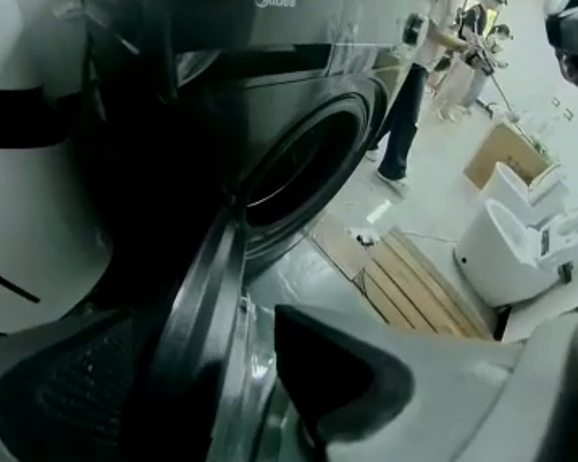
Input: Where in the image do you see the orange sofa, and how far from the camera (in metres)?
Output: I don't see an orange sofa.
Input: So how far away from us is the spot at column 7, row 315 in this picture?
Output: 0.243 m.
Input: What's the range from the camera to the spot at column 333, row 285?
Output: Somewhere near 0.975 m.
